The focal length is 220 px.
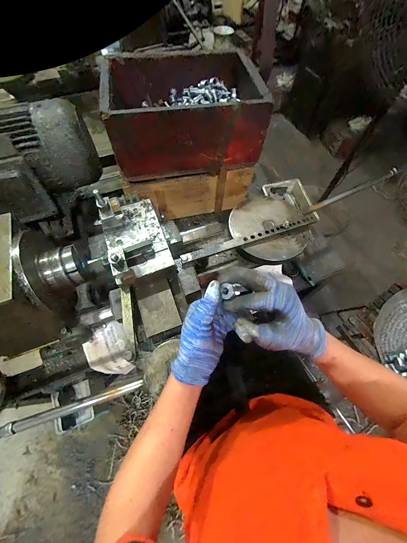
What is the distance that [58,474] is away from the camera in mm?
1044

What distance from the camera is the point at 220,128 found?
494 mm

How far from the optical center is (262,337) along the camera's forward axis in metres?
0.258

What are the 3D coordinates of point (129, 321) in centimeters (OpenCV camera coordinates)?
(-13.2, 8.9, 40.1)

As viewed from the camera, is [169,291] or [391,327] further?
[391,327]

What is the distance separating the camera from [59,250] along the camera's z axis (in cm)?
38.1

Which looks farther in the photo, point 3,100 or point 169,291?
point 3,100

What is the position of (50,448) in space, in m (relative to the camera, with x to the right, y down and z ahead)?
(-0.744, 0.858, 1.088)

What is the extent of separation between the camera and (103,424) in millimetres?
1075

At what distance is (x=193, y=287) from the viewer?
46.3cm

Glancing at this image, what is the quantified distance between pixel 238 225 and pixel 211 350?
33.6 centimetres

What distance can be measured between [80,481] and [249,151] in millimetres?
1486

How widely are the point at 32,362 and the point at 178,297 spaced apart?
0.409m

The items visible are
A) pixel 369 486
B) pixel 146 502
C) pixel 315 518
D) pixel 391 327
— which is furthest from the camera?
pixel 391 327

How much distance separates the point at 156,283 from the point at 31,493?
1.287 meters

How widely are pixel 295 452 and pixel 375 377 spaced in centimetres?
14.5

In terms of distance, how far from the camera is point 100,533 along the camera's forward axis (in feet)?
0.776

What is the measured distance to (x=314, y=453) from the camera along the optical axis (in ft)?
0.792

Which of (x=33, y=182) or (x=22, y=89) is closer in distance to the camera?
(x=33, y=182)

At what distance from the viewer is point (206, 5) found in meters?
0.915

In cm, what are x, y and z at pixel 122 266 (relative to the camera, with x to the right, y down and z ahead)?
(-13.7, -0.9, 38.1)

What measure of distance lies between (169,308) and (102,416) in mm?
994

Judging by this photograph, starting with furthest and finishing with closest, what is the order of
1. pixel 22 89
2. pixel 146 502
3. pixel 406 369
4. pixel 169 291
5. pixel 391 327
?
pixel 22 89
pixel 391 327
pixel 406 369
pixel 169 291
pixel 146 502
